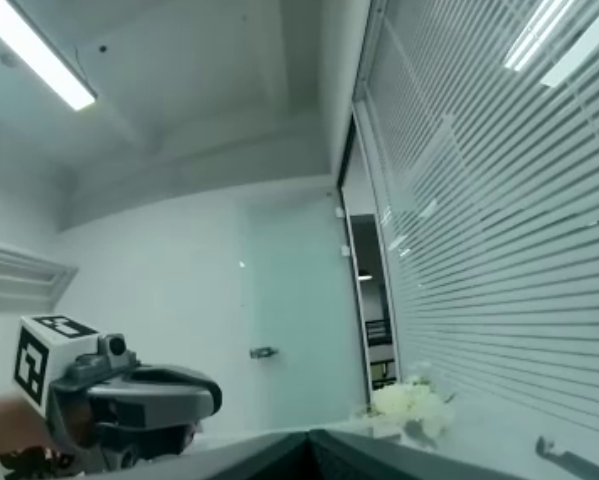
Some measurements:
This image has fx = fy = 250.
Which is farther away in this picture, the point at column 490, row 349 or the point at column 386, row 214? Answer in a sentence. The point at column 386, row 214, it's more distant.
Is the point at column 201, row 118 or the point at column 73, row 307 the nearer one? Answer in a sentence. It's the point at column 73, row 307.
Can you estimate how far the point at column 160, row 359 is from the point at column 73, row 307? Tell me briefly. 1.22 meters or so.
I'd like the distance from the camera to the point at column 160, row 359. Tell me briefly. 1.86 meters from the camera.
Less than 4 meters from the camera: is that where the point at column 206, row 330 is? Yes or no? Yes.
